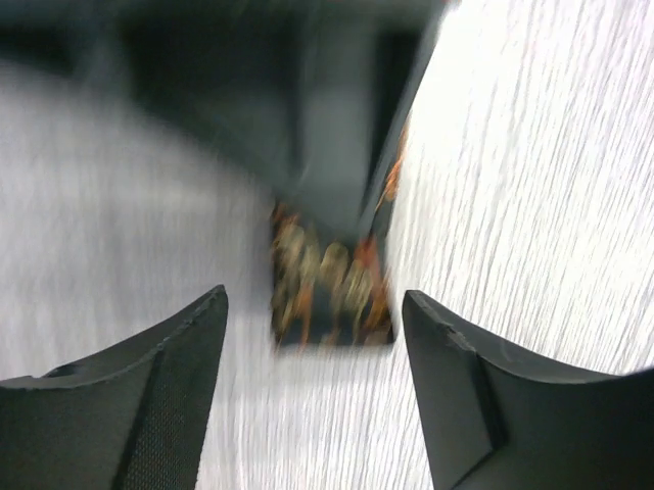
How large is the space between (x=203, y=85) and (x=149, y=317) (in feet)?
0.353

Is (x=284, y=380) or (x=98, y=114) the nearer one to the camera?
(x=98, y=114)

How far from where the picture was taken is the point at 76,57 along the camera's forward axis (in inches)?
2.76

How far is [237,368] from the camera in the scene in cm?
17.3

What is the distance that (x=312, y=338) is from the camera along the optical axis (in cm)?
15.0

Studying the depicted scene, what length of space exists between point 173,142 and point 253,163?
2.02 inches

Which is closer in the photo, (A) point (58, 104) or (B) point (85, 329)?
(A) point (58, 104)

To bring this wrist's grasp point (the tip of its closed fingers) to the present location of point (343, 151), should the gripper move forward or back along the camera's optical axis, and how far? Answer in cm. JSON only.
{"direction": "back", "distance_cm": 4.5}

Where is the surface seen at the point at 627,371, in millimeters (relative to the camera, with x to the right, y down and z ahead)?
(155, 64, 205)

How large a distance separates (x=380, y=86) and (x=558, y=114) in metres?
0.101

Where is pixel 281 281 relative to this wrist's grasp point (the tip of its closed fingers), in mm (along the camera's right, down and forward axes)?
(-14, -6, 0)

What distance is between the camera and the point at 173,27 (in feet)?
0.239

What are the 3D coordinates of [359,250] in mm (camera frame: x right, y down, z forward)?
(11, 1, 144)

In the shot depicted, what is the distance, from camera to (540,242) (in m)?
0.171

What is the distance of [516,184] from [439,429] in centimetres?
10.2

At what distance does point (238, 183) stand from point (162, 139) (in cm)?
2.9

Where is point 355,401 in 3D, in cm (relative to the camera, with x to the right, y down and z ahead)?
(1.3, 7.2, 18.7)

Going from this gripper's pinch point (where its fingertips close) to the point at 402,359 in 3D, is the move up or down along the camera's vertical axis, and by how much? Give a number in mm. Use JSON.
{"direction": "down", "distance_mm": 33}

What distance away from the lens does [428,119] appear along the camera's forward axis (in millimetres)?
147

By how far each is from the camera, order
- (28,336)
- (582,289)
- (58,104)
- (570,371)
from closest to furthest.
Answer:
(570,371) < (58,104) < (28,336) < (582,289)

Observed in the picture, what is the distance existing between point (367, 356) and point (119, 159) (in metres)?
0.127

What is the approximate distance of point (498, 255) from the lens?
0.171 meters

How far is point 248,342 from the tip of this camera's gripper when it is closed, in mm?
42

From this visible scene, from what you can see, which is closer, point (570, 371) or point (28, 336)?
point (570, 371)

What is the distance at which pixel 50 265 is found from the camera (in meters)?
0.147

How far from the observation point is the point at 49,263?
146 mm

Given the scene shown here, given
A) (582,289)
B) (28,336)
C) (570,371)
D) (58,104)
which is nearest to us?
(570,371)
